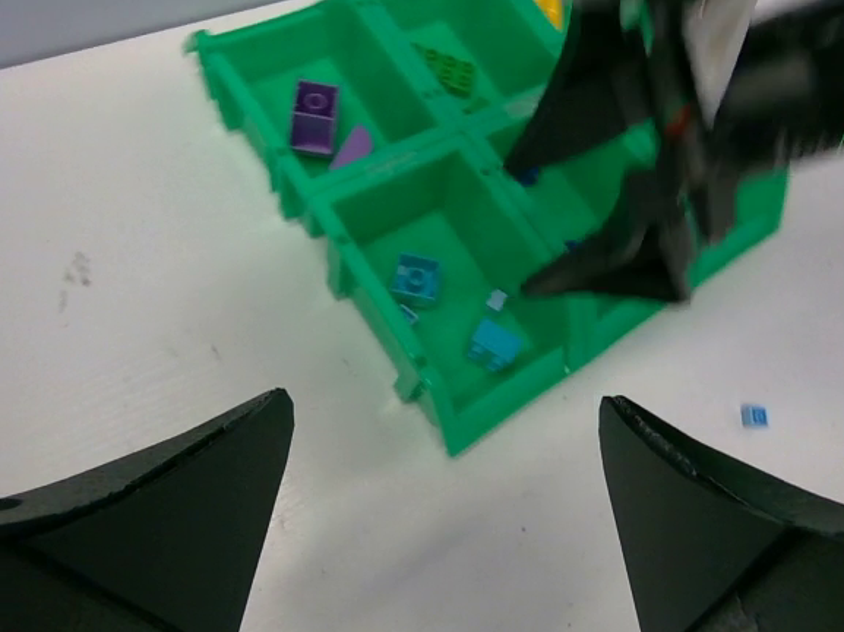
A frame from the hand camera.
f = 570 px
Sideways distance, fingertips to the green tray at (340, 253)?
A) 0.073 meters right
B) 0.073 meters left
B

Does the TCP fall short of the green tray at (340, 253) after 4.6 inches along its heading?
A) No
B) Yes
B

